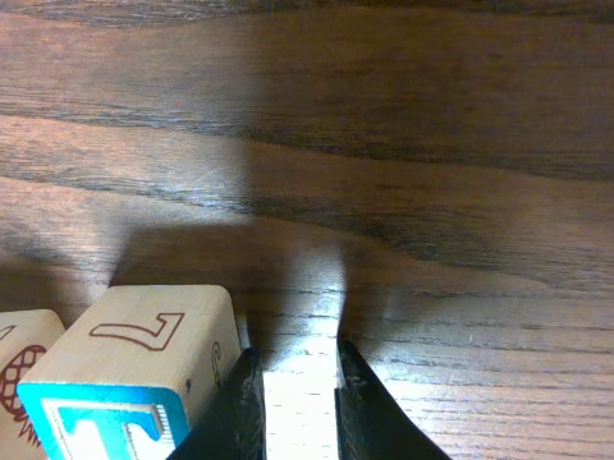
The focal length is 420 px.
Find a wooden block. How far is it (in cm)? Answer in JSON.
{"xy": [117, 391], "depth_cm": 6.7}
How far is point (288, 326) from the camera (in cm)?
9.4
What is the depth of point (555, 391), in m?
0.092
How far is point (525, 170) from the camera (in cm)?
7.4
